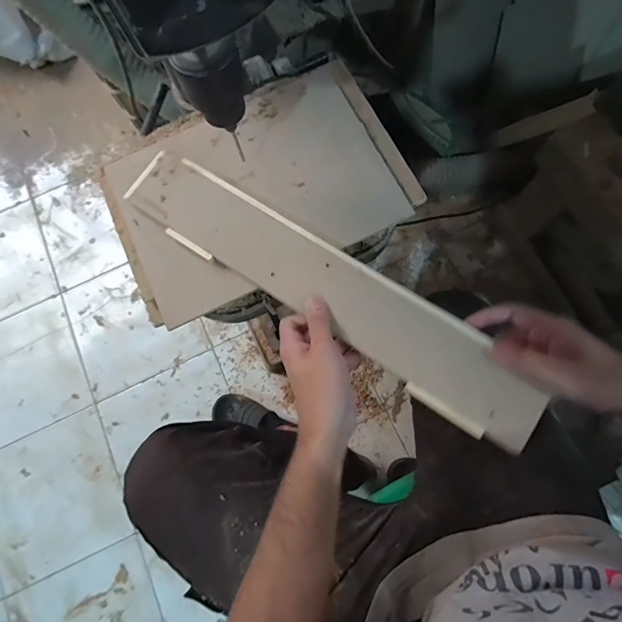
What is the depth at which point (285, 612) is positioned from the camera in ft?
0.924

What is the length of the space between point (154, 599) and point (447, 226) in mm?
1046

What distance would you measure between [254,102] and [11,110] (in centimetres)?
112.6

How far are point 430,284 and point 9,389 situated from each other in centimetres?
104.7

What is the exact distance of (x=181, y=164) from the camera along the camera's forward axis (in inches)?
16.53

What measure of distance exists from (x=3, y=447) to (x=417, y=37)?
1.337 metres

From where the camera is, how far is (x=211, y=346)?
0.929m

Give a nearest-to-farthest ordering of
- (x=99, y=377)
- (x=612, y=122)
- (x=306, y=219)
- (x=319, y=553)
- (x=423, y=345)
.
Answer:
(x=319, y=553)
(x=423, y=345)
(x=306, y=219)
(x=612, y=122)
(x=99, y=377)

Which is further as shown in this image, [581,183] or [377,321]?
[581,183]

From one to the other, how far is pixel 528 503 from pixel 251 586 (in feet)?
0.980

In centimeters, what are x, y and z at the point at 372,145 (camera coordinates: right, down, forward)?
(6.7, -18.2, 43.0)

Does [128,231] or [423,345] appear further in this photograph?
[128,231]

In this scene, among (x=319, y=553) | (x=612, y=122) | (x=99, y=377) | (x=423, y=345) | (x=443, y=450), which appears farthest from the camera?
(x=99, y=377)

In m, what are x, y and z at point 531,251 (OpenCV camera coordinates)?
(0.465, -0.125, 0.825)

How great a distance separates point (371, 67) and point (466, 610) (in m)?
1.076

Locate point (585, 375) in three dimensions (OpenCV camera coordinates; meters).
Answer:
(0.217, 0.051, 0.309)

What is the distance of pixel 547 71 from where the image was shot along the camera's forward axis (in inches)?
34.53

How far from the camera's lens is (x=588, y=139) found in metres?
0.636

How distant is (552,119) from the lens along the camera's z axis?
0.812 meters

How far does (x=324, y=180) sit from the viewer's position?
0.423 m

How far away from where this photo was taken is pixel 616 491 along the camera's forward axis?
801mm

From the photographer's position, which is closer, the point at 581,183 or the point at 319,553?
the point at 319,553

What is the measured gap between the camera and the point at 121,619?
31.72 inches
